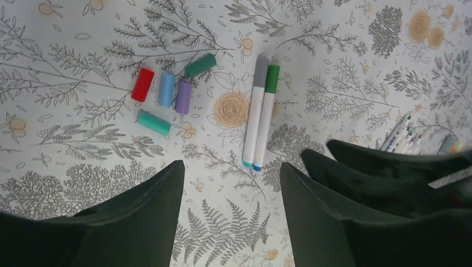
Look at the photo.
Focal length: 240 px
If the gripper were to line up with the white marker pen located at (262, 60), would it shift left or right? right
my fingertips and the purple cap located at (184, 94): how far apart? A rough figure will do. 4 inches
How far is it from the fingertips to the dark green pen cap located at (200, 66)? A rough figure will do. 5 inches
